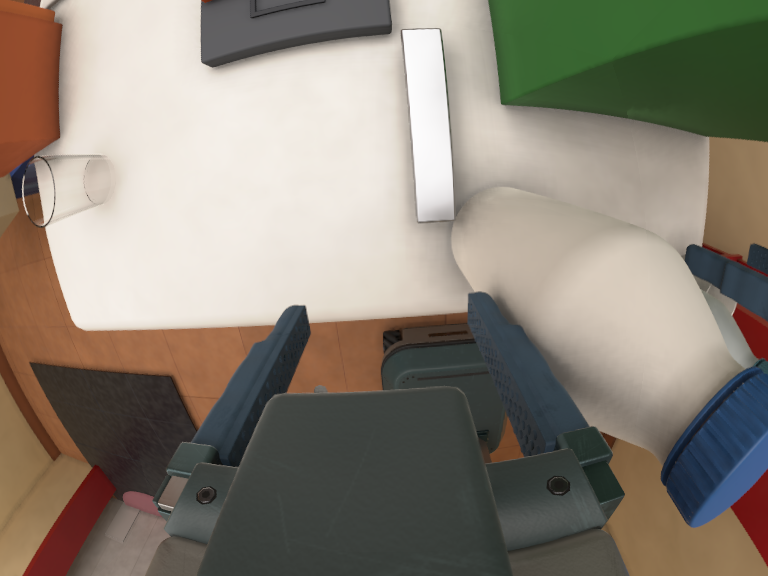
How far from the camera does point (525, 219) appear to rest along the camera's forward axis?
0.526ft

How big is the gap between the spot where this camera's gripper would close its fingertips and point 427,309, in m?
0.15

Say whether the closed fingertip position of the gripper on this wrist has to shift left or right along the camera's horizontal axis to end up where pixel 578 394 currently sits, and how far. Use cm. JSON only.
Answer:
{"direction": "right", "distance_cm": 6.6}

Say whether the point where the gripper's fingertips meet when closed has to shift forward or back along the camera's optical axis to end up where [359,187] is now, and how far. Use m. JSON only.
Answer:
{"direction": "forward", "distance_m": 0.101}

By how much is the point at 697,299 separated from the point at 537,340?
2.45 inches

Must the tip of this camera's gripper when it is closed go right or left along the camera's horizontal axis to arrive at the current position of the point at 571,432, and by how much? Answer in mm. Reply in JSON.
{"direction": "right", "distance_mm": 45}

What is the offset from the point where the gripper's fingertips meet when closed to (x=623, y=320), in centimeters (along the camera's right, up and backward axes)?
(7.3, 0.3, 8.2)

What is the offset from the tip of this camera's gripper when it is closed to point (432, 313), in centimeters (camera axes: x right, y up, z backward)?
(4.5, -1.1, -15.2)

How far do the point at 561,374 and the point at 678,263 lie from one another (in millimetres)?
62

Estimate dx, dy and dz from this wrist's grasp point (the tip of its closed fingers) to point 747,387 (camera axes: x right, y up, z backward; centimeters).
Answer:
(9.0, -1.2, 12.2)

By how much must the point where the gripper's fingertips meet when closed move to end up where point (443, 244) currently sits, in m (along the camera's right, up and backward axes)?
(0.050, 0.051, -0.118)

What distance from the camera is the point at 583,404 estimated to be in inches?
3.87

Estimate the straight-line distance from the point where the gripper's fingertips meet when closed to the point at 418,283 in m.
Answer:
0.14

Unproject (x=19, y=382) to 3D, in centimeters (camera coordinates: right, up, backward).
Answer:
(-316.7, -82.1, -159.1)

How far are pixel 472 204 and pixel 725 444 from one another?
0.23 metres

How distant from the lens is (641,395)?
76 millimetres

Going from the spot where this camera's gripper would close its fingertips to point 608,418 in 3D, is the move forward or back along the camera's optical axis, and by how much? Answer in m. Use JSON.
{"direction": "back", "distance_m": 0.080}

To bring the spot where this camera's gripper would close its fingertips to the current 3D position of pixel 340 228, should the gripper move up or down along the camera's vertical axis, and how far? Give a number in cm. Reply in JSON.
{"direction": "up", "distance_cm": 6.4}

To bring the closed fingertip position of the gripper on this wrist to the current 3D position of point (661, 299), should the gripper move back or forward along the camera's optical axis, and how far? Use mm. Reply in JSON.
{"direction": "back", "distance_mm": 88}

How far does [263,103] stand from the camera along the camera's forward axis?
242mm
